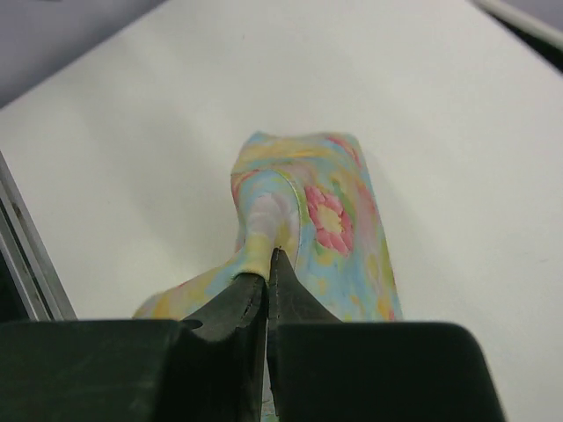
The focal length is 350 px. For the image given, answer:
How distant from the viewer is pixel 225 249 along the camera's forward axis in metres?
0.439

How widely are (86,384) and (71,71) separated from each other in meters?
0.668

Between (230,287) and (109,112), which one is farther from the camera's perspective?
(109,112)

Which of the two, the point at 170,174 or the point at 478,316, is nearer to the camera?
the point at 478,316

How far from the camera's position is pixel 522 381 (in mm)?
357

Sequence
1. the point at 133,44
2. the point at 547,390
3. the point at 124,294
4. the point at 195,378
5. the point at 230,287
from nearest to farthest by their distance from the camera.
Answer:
1. the point at 195,378
2. the point at 230,287
3. the point at 547,390
4. the point at 124,294
5. the point at 133,44

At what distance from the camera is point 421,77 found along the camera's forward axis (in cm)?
48.4

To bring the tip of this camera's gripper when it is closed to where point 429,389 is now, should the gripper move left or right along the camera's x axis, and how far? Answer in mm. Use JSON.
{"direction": "right", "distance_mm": 18}

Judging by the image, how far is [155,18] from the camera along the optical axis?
0.580 meters

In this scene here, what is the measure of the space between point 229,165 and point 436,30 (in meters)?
0.364

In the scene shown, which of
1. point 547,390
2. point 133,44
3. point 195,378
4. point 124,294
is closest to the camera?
point 195,378

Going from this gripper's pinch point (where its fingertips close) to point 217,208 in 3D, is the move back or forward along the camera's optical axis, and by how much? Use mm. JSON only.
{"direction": "forward", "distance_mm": 307}

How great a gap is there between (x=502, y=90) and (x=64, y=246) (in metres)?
0.629

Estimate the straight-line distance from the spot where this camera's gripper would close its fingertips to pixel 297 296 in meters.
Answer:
0.057

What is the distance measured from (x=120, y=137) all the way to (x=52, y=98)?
0.503 feet

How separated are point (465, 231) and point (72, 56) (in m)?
0.689

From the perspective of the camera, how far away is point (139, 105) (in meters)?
0.522

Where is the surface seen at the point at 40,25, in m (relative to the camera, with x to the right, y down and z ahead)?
(-0.380, -0.294, 0.546)

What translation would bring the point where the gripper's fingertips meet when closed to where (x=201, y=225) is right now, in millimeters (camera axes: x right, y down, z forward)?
(-99, -1, 303)

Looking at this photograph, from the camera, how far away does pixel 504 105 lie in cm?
45.7

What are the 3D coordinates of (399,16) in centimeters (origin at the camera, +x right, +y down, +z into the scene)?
(18.0, -29.6, 52.3)

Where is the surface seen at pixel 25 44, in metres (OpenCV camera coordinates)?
(-0.410, -0.268, 0.556)

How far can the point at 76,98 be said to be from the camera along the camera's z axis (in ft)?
1.783

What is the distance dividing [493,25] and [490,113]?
0.152m

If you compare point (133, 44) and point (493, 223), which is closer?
point (493, 223)

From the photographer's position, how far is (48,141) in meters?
0.526

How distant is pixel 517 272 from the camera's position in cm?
39.0
